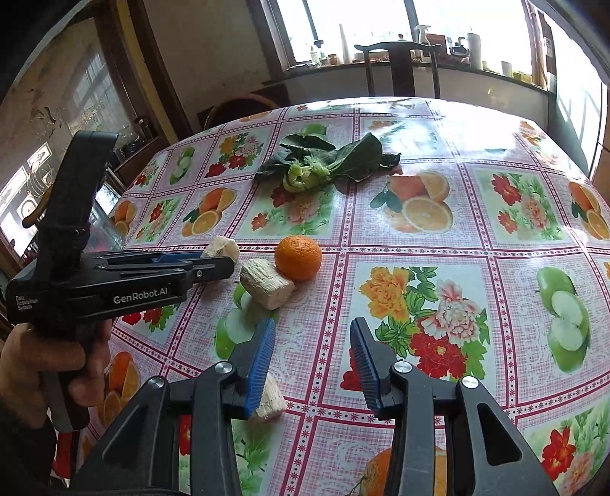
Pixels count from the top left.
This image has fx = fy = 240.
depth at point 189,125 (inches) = 56
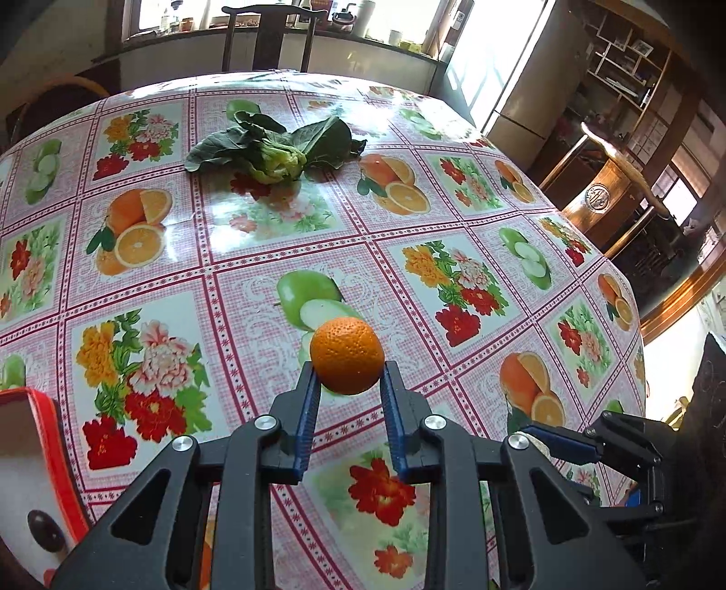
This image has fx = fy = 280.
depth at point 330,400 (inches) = 6
